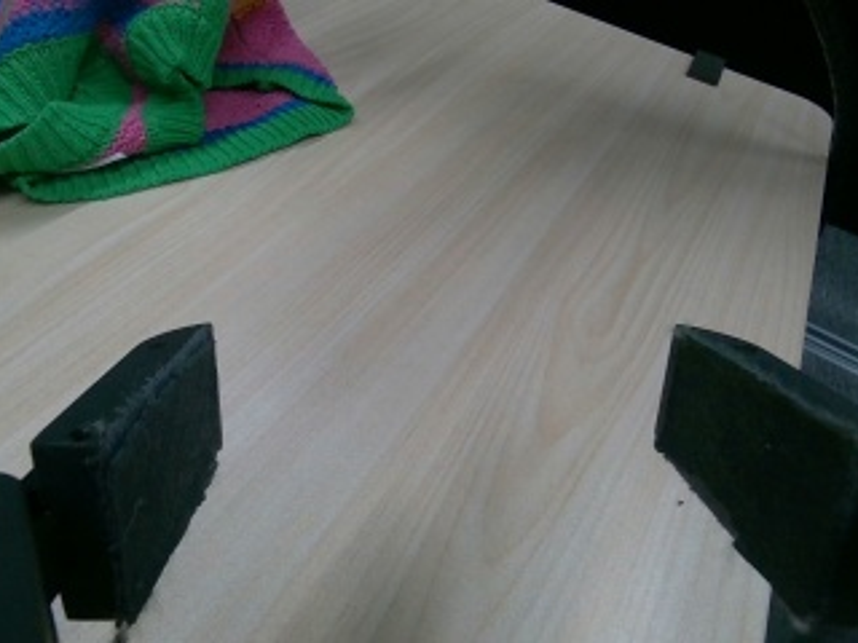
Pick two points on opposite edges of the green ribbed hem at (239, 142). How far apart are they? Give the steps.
Actual span: about 14.0 cm
Edge pixels: (31, 197), (353, 113)
Span in pixels = sqrt((353 - 31)^2 + (197 - 113)^2) = 333 px
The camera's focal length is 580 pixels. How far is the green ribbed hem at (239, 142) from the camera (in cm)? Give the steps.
Distance from the camera = focal length * actual span / span in pixels = 580 * 14.0 / 333 = 24.4 cm
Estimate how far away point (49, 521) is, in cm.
6.5
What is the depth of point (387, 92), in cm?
30.0
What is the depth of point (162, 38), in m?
0.22
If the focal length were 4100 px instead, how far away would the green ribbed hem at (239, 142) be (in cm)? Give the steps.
Distance from the camera = focal length * actual span / span in pixels = 4100 * 14.0 / 333 = 172.4 cm
